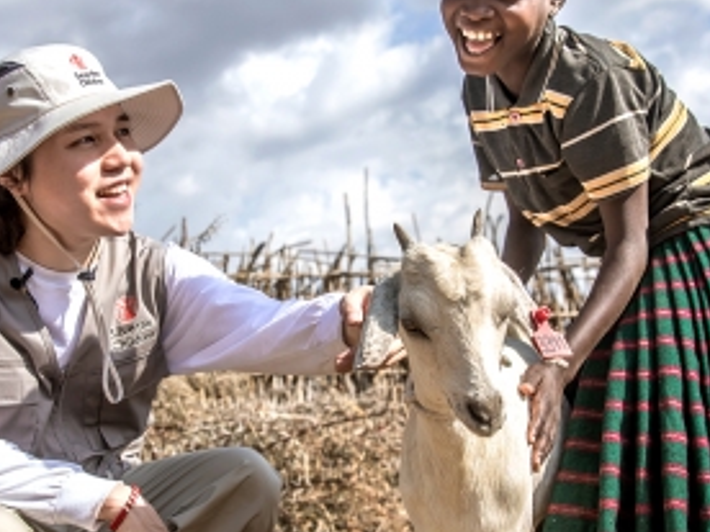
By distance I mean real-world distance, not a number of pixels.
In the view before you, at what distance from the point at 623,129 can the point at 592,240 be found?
1.81ft

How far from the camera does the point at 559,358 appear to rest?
279 cm

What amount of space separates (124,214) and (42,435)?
2.29ft

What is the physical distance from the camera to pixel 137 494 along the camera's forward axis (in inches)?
116

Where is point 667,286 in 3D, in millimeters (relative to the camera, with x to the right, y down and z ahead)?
(852, 59, 3168)

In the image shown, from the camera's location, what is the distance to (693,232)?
3247mm

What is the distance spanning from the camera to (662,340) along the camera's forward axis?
3102 millimetres

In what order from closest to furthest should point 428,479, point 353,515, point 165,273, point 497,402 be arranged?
point 497,402 < point 428,479 < point 165,273 < point 353,515

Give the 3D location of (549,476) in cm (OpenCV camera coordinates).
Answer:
(62, 67, 364)

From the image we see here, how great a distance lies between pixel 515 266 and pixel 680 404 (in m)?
0.83

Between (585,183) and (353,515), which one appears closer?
(585,183)

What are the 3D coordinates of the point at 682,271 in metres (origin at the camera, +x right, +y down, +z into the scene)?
(0.90, 0.02, 3.20)

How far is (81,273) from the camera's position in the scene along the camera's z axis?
3.40 meters

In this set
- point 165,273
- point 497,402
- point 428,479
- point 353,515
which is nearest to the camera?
point 497,402

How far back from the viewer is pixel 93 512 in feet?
9.43

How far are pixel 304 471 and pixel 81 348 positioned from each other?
3530mm

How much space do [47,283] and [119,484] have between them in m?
0.79

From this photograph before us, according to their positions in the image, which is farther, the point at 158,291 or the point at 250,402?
the point at 250,402

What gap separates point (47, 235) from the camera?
3347 mm

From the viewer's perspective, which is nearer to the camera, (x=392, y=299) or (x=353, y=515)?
(x=392, y=299)

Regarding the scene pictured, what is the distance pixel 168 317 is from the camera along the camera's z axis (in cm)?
372

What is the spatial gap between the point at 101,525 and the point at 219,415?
151 inches

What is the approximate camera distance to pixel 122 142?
3387mm
